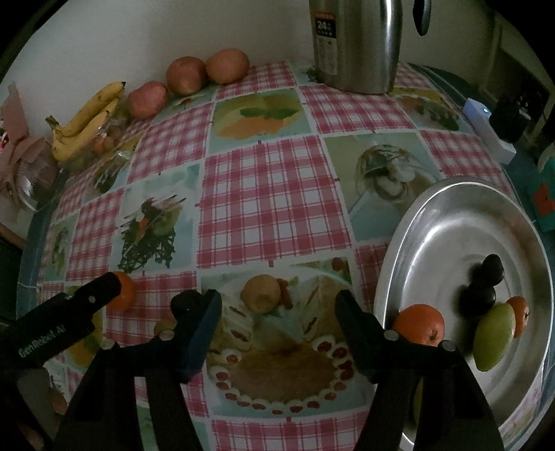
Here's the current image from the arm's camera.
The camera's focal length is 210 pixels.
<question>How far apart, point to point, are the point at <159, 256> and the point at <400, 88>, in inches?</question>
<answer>15.8in</answer>
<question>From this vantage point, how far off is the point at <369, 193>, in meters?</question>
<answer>0.170m</answer>
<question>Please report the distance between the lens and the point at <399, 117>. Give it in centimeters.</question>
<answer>20.2cm</answer>
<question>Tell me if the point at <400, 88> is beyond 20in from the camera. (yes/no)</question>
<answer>no</answer>
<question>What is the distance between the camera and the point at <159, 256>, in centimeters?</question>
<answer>17.9cm</answer>
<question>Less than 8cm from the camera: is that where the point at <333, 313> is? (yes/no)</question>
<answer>no</answer>
